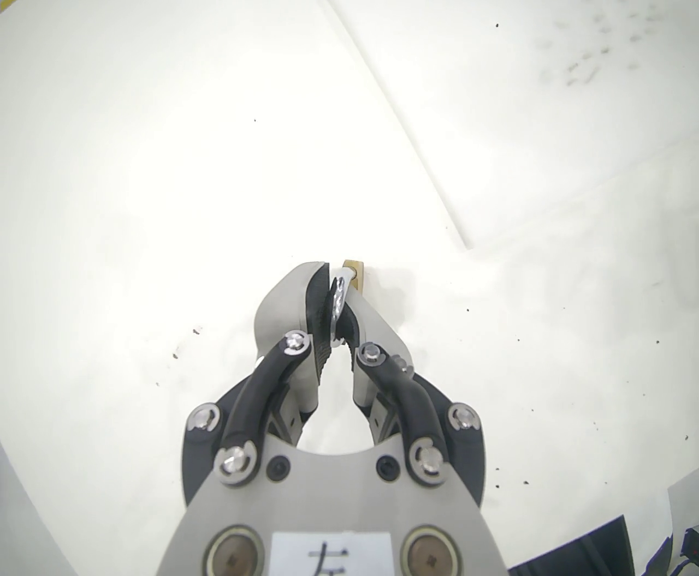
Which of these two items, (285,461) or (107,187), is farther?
(107,187)

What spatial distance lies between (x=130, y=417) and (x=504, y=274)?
0.912 ft

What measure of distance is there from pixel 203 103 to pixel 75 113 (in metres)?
0.102

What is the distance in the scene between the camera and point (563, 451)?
167 mm

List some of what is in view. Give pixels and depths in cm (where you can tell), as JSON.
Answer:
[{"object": "thin sheet", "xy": [546, 136], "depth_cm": 15.2}, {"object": "lock", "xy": [355, 270]}]

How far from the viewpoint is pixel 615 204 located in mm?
153

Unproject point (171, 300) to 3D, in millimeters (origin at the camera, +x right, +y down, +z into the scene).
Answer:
(-114, 9, 174)

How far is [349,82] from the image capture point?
157 millimetres

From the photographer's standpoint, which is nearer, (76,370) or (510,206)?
(510,206)

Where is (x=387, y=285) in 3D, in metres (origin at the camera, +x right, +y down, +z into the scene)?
(0.031, -0.002, 0.165)

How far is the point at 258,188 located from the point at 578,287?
214 millimetres

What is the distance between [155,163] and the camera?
0.168 metres

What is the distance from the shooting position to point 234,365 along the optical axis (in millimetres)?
175

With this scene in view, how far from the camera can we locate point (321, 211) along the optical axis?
0.164 meters

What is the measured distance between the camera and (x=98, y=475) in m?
0.188

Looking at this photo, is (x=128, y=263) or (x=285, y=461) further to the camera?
(x=128, y=263)

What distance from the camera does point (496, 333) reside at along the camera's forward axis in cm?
16.4

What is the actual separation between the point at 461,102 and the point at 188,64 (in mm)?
178
